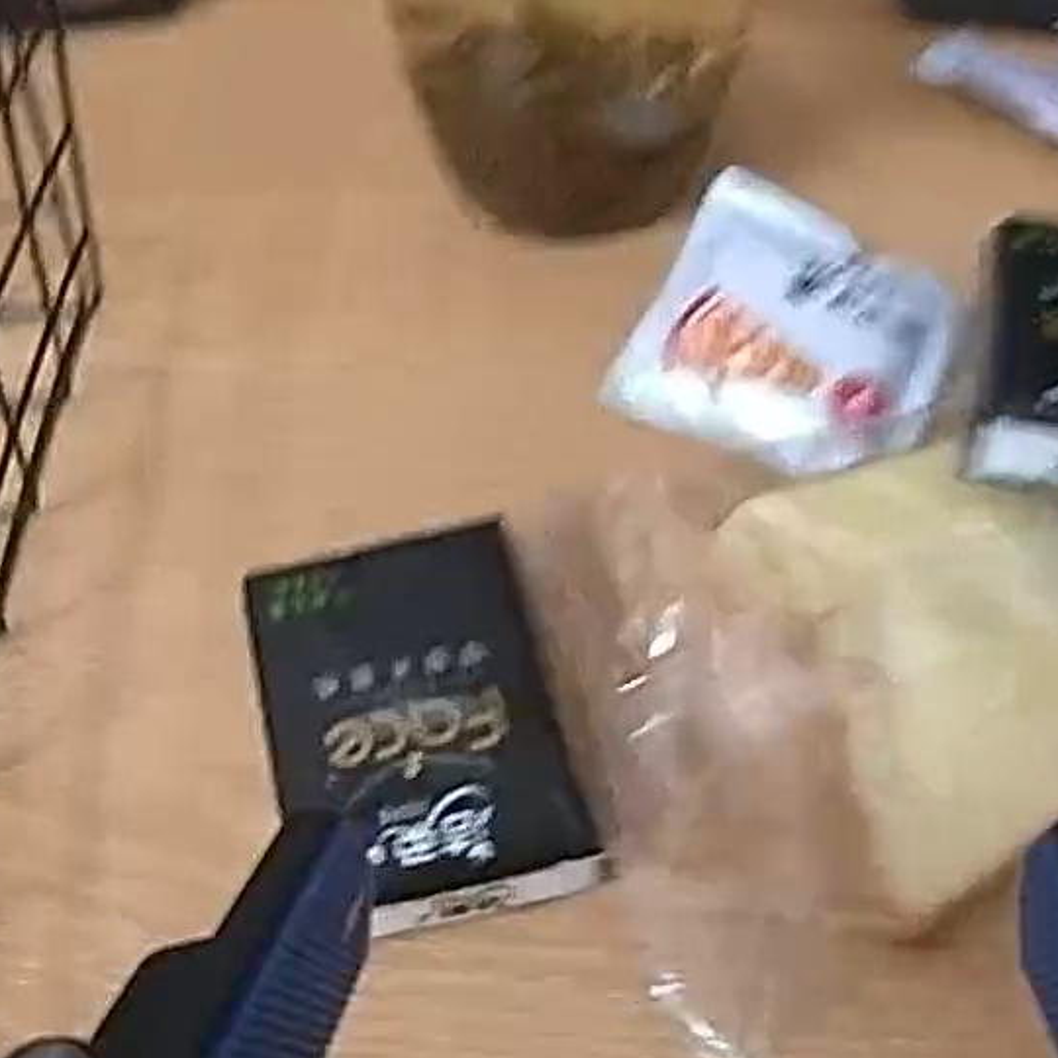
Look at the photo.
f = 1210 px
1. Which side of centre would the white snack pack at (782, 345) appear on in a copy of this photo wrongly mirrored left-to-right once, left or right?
left
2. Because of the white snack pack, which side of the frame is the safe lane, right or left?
left
